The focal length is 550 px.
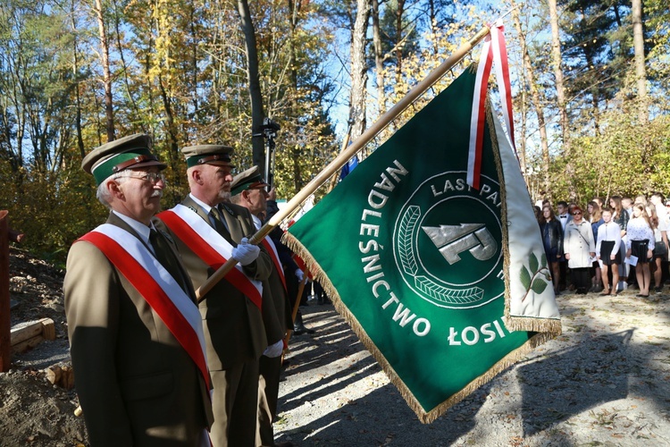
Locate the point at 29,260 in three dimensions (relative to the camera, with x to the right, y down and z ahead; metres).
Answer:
(-6.16, 0.75, 11.12)

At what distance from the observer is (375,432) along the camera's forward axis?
4758 millimetres

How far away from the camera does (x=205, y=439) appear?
2.44 metres

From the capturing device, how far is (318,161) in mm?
24281

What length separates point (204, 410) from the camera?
234 cm

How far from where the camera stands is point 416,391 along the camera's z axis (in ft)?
10.2

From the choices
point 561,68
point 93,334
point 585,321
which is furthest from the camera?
point 561,68

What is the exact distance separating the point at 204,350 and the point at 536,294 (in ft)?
5.79

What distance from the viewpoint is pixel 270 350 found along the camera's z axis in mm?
4020

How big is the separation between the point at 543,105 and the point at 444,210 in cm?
1664

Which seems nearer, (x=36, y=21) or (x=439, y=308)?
(x=439, y=308)

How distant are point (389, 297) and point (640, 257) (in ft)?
30.9

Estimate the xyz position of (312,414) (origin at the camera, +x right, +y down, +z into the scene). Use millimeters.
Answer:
(-216, 1808, 5242)

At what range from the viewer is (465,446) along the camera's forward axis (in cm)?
442

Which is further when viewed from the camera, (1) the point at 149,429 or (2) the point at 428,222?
(2) the point at 428,222

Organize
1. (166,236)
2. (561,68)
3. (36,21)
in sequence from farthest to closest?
1. (36,21)
2. (561,68)
3. (166,236)

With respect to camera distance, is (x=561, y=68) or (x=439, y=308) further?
(x=561, y=68)

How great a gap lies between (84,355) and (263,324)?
1651 mm

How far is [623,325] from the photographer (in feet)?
28.0

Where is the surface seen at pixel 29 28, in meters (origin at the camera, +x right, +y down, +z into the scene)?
(-14.46, -9.25, 26.22)

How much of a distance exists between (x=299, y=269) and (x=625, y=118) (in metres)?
14.3

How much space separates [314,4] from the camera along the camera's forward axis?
25.1 meters

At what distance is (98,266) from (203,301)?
1.29 m
